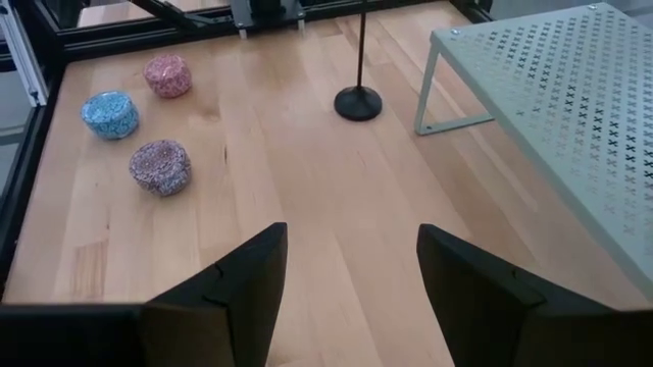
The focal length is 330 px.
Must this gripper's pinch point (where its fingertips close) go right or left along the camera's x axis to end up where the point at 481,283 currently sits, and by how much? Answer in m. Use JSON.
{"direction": "right", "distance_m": 0.023}

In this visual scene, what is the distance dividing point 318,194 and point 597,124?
0.266m

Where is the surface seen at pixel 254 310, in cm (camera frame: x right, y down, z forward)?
(-1.5, 2.8, 7.2)

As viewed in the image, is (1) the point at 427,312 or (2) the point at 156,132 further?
(2) the point at 156,132

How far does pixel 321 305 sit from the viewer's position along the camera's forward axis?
12.36 inches

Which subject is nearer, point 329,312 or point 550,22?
point 329,312

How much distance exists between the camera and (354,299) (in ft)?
1.040

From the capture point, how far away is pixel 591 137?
0.841 ft

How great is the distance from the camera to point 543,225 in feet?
1.185

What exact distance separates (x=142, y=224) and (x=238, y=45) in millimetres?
359

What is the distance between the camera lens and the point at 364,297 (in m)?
0.318

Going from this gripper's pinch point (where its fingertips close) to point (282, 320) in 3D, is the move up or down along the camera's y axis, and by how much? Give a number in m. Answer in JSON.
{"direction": "down", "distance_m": 0.111}

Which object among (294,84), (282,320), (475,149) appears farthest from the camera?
(294,84)

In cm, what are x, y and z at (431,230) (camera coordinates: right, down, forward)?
(3.1, 1.5, 9.8)

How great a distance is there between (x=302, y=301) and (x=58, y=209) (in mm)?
306

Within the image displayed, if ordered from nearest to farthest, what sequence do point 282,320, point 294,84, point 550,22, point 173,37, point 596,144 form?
point 596,144
point 282,320
point 550,22
point 294,84
point 173,37

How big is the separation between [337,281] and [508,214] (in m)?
0.209

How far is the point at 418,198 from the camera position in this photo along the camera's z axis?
0.385m

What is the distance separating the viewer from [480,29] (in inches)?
13.70

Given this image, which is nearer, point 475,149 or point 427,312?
point 427,312

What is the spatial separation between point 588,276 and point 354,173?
262 millimetres

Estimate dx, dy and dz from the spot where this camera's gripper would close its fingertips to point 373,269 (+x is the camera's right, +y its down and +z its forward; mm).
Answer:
(39, 71, 225)

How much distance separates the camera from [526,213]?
371mm

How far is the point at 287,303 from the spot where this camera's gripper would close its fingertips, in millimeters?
233

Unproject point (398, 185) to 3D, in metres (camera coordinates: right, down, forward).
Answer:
(0.088, 0.005, 0.396)

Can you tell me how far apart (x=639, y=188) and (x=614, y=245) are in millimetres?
57

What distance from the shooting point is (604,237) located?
209 millimetres
